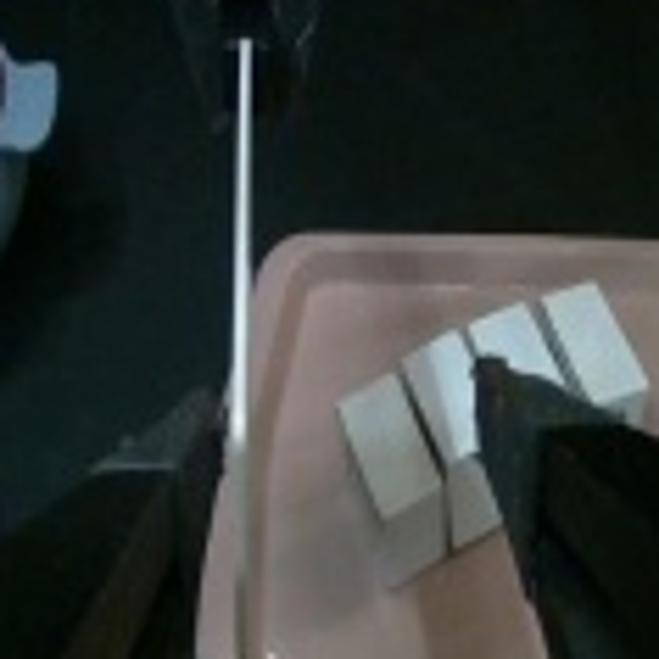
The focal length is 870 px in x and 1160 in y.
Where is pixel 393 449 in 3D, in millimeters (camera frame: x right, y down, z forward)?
(20, 28, 276)

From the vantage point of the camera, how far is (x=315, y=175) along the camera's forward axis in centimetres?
40.2

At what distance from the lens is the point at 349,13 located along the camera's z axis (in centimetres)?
46.1

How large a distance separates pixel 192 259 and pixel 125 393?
58 millimetres

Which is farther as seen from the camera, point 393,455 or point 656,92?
point 656,92

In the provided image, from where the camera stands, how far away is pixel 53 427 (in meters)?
0.347

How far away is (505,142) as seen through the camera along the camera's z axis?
39.9 centimetres

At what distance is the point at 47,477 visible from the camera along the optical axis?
33.5 centimetres

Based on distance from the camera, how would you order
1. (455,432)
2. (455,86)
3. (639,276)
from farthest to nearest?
(455,86)
(639,276)
(455,432)

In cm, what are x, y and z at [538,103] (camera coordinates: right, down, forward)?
(9.9, -8.0, 40.9)

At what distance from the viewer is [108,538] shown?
9.7 centimetres

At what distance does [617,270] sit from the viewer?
343mm

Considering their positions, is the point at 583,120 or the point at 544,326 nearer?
the point at 544,326

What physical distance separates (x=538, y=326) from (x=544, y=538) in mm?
179

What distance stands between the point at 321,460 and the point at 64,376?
11.4cm

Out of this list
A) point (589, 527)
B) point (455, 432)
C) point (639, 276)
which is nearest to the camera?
point (589, 527)

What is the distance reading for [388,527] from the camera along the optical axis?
269mm

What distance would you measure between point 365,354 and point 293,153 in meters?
0.100

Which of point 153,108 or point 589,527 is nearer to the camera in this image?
point 589,527

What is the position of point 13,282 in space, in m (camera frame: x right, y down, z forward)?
(-0.143, -0.016, 0.389)

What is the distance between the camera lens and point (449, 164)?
0.396 meters

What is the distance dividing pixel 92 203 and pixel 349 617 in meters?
0.204

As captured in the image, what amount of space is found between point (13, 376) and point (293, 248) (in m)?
0.124
